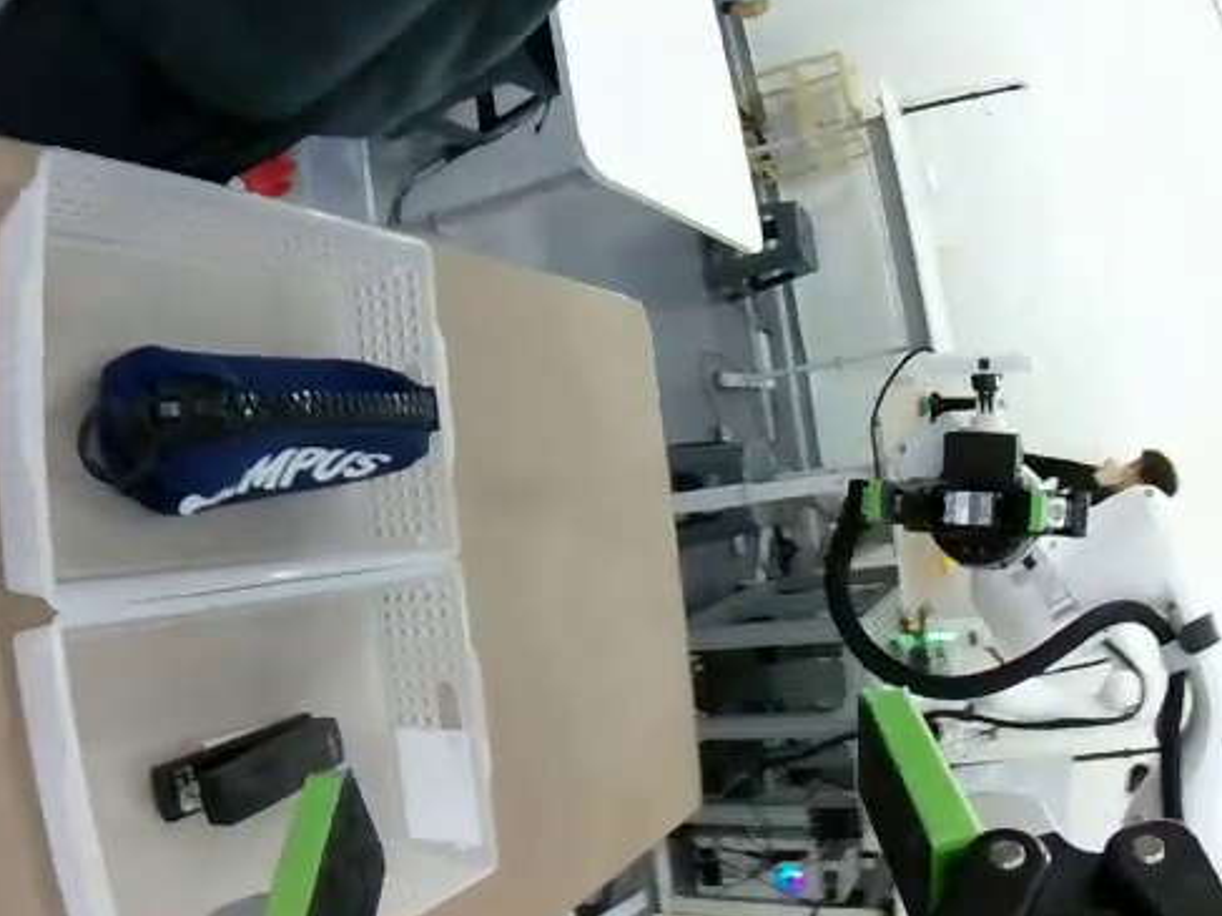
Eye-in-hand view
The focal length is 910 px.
<question>The pouch less wide than 0.1 m?
A: No
B: Yes</question>
<answer>B: Yes</answer>
<question>Depth estimate for the pouch, please.
A: 0.081 m
B: 0.430 m
C: 0.247 m
D: 0.141 m</question>
<answer>B: 0.430 m</answer>
